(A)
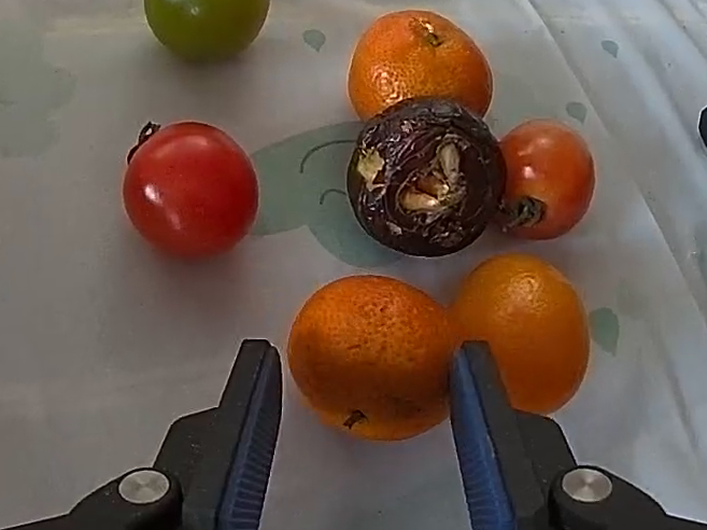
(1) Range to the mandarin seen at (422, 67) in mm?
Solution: 171
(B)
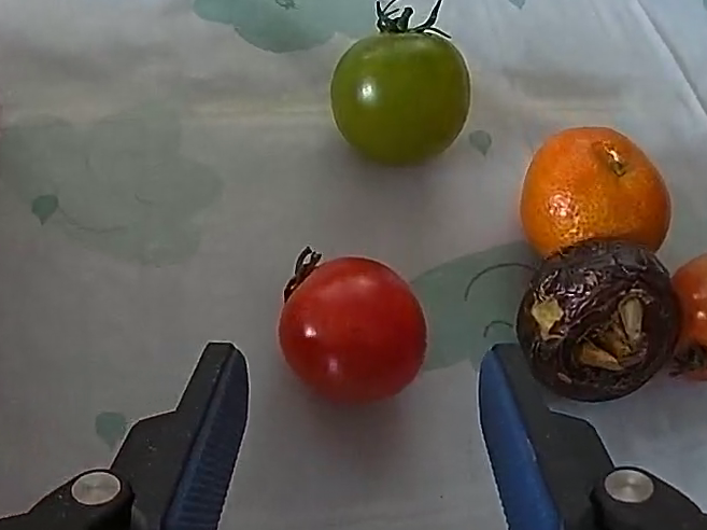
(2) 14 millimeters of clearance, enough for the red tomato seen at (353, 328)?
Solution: No
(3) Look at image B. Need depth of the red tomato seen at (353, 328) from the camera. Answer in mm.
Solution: 131
